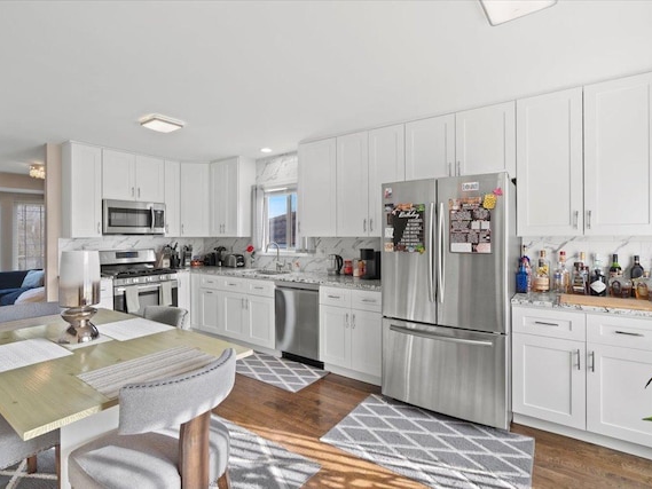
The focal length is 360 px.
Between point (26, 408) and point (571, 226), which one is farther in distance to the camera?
point (571, 226)

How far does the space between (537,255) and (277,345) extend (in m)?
2.63

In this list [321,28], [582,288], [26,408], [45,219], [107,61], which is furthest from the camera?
[45,219]

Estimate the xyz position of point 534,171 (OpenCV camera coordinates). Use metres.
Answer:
(1.57, -0.55, 2.67)

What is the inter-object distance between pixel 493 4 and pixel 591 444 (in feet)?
8.65

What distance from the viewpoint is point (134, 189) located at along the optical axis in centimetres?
446

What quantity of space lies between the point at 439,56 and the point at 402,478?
243cm

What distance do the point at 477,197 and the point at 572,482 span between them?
1716 millimetres

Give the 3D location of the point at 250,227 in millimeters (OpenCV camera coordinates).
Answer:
(-1028, -235, 4849)

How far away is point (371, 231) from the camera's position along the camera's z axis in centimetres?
340

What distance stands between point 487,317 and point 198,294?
11.6 ft

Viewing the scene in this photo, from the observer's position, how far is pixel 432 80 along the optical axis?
8.00 feet

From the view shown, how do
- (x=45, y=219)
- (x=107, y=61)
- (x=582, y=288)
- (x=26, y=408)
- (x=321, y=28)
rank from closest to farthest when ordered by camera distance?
(x=26, y=408) → (x=321, y=28) → (x=107, y=61) → (x=582, y=288) → (x=45, y=219)

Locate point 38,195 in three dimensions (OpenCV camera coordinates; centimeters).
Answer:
(-534, -92, 664)

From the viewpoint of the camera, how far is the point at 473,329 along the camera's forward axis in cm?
246

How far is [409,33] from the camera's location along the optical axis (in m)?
1.88

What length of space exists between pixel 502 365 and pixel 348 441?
113 cm

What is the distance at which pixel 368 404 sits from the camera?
2.80 m

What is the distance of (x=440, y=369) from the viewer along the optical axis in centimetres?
257

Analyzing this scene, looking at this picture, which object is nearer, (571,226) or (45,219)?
(571,226)

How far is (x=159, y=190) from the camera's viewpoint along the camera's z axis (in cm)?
471

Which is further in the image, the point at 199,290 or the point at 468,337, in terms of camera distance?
the point at 199,290

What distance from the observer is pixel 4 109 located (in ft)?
9.70
